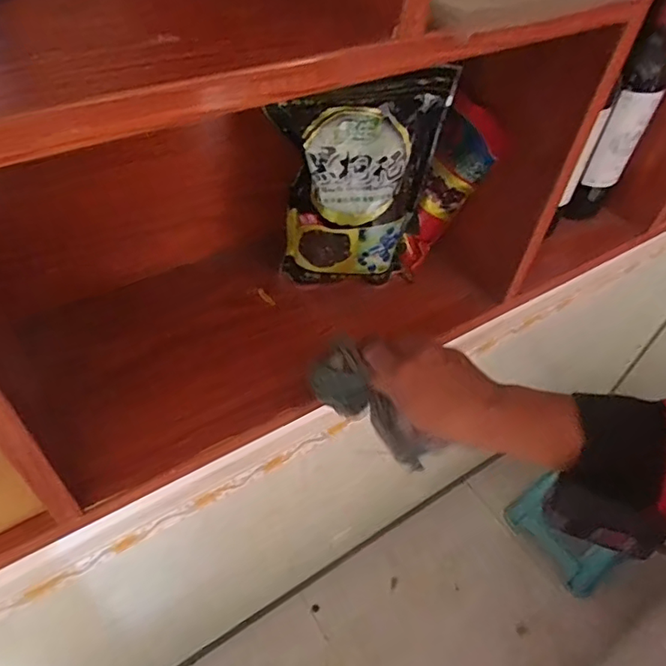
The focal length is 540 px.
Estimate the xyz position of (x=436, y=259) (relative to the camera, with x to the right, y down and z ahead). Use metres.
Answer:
(0.125, -0.089, 0.646)

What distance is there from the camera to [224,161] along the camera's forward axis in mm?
562

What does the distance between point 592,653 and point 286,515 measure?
1.141m

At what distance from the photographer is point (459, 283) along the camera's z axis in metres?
0.655

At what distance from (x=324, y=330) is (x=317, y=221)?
0.140 meters

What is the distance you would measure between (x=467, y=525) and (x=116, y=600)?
4.179 ft

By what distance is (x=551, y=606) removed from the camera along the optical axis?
6.193 feet

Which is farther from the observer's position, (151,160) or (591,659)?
(591,659)

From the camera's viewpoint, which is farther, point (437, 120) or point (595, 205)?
point (595, 205)

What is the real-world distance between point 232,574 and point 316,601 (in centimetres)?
50.9

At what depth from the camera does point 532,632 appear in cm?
187.6

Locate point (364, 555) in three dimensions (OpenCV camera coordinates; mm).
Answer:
(117, 834, 2015)

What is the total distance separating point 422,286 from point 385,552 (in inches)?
64.78

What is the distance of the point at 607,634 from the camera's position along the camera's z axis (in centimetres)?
176.4

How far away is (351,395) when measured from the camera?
0.459 m

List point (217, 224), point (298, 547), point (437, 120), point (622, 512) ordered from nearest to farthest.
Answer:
point (622, 512) < point (437, 120) < point (217, 224) < point (298, 547)

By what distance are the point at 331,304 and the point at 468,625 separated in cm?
176.3

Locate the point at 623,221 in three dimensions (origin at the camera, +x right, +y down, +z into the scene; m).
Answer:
(0.404, -0.155, 0.747)

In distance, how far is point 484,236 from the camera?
62.7 centimetres

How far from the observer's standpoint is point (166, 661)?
1520mm

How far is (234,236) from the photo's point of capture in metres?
0.589

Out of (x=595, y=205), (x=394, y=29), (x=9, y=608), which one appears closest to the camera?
(x=394, y=29)
